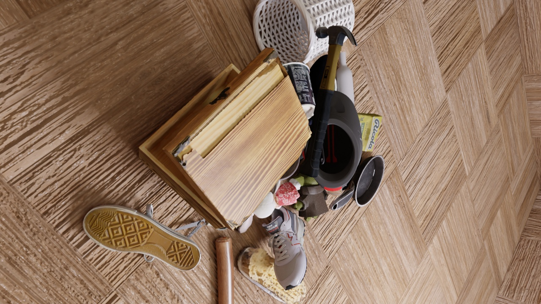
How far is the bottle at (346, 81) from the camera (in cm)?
121.8
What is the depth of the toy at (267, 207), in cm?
98.7
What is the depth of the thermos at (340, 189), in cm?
118.2
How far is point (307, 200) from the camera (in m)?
1.090
